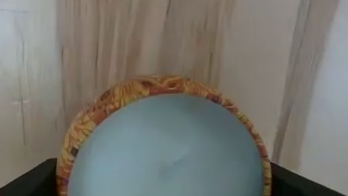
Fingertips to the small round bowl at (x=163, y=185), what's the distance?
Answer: I estimate 17 mm.
